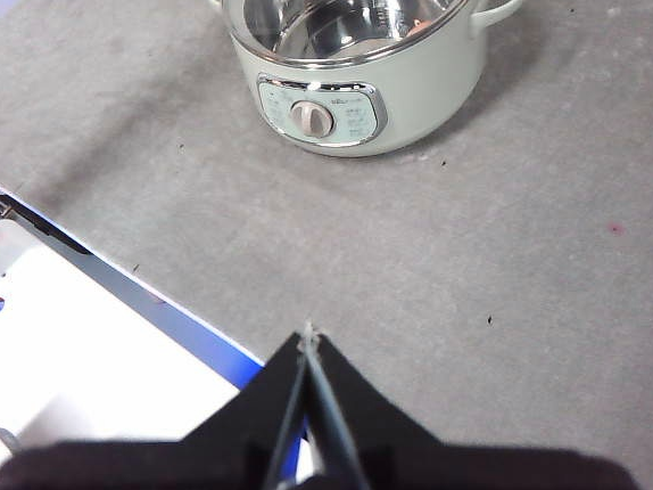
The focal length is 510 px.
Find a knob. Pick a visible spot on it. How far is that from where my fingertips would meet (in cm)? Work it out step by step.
Where the fingertips would meet: pixel (312, 343), depth ≈ 13.4 cm
Knob: pixel (312, 117), depth ≈ 44.1 cm
Ahead = object depth - fingertip depth = 44.1 - 13.4 = 30.7 cm
Right of the fingertips ≈ 0.0 cm
Down from the fingertips ≈ -13.5 cm
Distance = √(ahead² + right² + down²) = √(30.7² + 0.0² + (-13.5)²) = 33.5 cm
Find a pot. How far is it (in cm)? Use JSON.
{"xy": [361, 60], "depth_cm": 40.3}
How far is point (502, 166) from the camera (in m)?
0.479
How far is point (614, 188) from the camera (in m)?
0.442
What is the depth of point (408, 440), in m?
0.081
